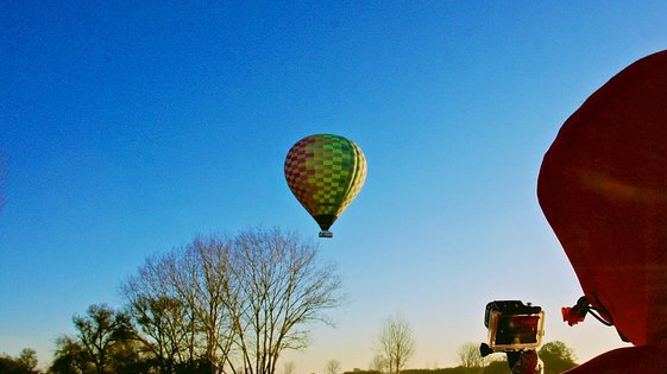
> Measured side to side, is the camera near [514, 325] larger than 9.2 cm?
No
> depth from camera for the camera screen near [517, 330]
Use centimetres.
89.3 cm
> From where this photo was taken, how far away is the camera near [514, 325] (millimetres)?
893 mm
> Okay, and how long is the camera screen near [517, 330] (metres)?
0.050 m
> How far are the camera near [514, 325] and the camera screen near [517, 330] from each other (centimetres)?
0.7 cm
